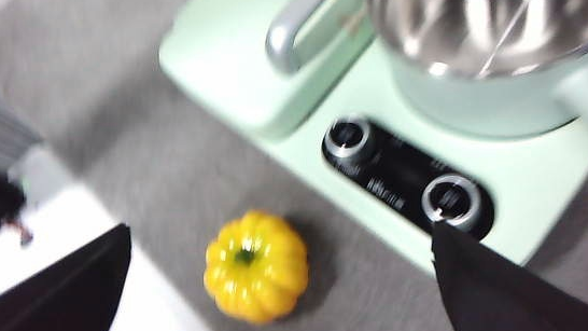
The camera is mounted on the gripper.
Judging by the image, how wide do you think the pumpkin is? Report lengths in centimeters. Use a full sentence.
The width across the pumpkin works out to 8.0cm.
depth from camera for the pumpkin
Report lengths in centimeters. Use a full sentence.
The camera sees the pumpkin at a depth of 35.9cm.
